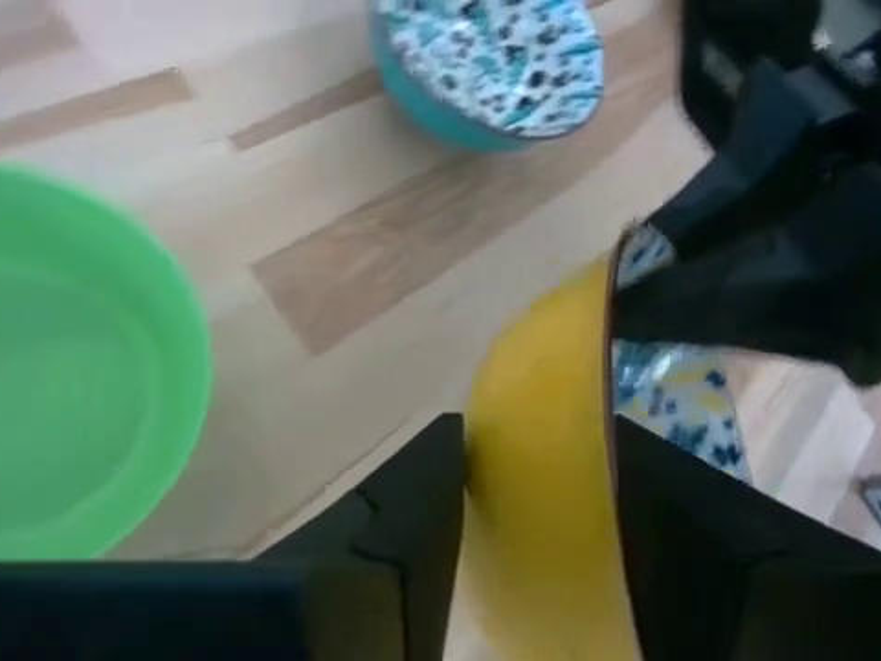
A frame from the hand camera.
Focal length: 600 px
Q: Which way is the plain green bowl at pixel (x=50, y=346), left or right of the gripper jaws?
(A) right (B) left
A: (B)
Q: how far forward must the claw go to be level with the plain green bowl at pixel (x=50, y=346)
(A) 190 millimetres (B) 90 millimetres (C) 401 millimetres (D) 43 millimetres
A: (B)
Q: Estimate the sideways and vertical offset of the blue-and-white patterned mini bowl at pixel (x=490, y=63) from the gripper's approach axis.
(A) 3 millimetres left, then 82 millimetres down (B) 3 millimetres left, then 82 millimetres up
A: (B)
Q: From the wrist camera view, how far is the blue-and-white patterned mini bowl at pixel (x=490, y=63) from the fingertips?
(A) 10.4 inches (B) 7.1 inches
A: (A)
